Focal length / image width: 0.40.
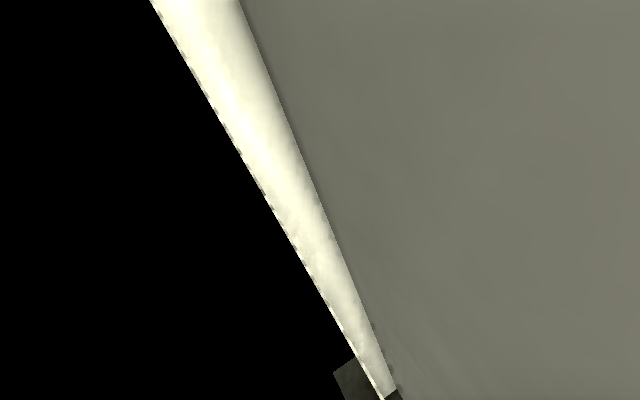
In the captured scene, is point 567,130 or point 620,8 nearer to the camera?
point 620,8

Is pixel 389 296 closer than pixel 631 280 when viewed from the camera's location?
No

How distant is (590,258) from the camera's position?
0.11 meters

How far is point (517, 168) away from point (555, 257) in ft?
0.15

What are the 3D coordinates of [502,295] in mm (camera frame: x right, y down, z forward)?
(120, 63, 176)

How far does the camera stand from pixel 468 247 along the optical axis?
0.18m

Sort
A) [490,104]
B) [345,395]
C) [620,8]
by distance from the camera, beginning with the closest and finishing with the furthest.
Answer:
[620,8] < [490,104] < [345,395]

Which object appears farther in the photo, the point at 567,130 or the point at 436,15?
the point at 436,15

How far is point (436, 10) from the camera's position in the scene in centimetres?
11.3

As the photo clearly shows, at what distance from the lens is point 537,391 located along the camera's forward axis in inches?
7.83

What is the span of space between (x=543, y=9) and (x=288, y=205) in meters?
0.53

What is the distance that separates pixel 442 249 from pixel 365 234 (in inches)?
7.74

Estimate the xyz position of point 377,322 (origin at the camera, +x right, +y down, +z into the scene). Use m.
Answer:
(0.179, 0.382, 0.836)

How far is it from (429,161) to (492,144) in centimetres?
5.0

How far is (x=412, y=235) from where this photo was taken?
10.05 inches

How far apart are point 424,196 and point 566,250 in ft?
0.30

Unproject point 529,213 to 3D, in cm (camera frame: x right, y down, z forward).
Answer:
(9.7, 0.6, 12.4)

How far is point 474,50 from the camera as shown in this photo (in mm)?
107

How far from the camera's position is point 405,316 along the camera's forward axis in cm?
45.5

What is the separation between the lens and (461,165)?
148 millimetres

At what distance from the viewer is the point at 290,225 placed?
0.62 metres

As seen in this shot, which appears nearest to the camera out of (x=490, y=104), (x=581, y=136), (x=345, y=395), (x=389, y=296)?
(x=581, y=136)

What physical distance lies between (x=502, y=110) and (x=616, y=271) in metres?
0.07
